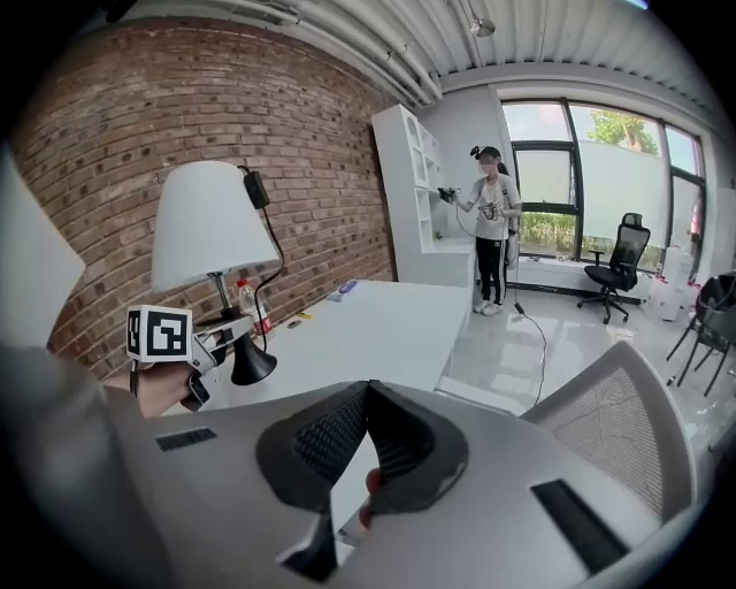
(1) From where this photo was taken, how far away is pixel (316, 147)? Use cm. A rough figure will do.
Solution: The camera is 79 cm from pixel (316, 147).
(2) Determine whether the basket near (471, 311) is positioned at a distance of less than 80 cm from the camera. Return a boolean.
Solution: This photo doesn't show any basket.
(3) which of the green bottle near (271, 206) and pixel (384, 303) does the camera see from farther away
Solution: This photo doesn't show any green bottle.
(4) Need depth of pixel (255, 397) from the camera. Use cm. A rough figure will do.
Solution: About 34 cm from the camera.
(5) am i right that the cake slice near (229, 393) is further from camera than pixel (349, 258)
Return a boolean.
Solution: I can't find the cake slice in this picture.
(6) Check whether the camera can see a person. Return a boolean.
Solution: true
